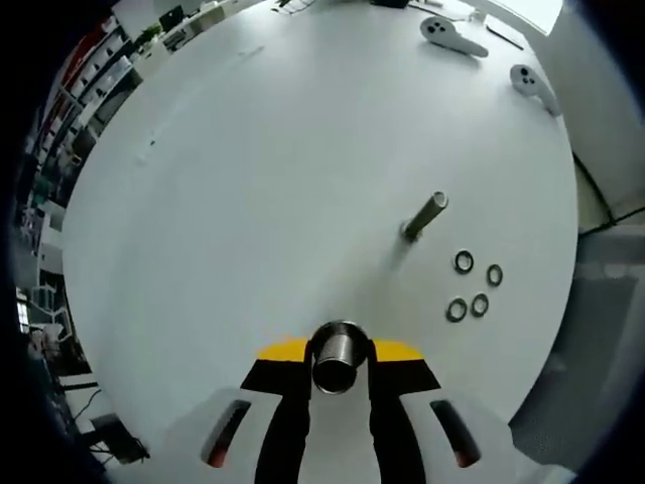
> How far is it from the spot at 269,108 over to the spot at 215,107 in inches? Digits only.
3.7
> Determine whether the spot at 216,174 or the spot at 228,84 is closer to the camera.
spot at 216,174
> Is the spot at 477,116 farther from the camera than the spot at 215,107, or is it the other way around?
spot at 215,107
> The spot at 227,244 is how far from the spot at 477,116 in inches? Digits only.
11.9
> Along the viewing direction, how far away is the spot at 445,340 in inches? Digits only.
5.4
